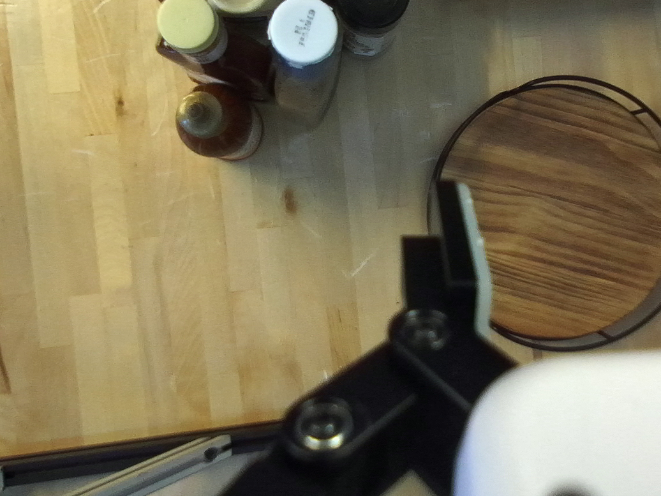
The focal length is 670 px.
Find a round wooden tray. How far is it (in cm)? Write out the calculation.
Location: (560, 161)
Edge pixels: (528, 85), (624, 334)
Size in pixels = √((624 - 528)² + (334 - 85)²) = 267 px
True size ≈ 24.8 cm
Depth = focal length · true size / size in pixels = 670 · 24.8 / 267 = 62.2 cm
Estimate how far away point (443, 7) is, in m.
0.62
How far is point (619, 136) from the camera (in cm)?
61.3
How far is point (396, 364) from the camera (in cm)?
10.3
